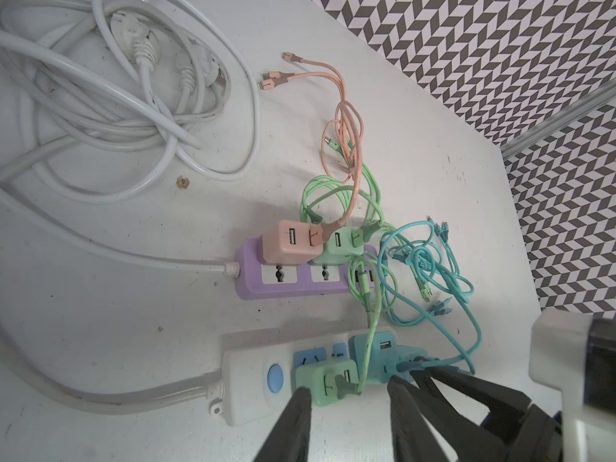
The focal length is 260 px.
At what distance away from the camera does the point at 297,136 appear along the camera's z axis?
1.169ft

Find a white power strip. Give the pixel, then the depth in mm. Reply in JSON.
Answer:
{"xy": [252, 384], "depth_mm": 205}

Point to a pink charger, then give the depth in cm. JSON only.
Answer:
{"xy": [287, 247], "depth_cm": 20.7}

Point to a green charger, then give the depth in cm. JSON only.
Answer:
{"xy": [341, 243], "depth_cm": 23.4}

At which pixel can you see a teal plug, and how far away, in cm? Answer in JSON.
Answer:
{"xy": [376, 354], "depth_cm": 22.1}

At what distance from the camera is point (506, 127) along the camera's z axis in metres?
0.683

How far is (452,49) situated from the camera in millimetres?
529

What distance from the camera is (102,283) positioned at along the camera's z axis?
21.4 cm

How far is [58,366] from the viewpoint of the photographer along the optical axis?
189 mm

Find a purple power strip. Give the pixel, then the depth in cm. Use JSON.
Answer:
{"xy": [252, 280], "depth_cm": 23.3}

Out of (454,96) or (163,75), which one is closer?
(163,75)

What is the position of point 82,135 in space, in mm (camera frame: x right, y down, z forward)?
(-167, -66, 232)

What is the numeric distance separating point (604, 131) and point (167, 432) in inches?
39.84

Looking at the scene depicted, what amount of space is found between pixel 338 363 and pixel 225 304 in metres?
0.114

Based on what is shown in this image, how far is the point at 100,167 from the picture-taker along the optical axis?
0.238m

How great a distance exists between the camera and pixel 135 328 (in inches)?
8.33

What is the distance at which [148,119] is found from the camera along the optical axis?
0.245 m

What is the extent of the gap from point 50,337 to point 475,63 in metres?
0.766

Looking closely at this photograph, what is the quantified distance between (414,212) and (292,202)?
0.758 feet

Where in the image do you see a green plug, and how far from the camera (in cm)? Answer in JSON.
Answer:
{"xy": [325, 380], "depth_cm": 19.4}

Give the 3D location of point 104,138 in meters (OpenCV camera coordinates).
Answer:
(-0.162, -0.068, 0.245)

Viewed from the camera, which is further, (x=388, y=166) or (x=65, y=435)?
(x=388, y=166)

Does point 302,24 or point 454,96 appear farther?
point 454,96
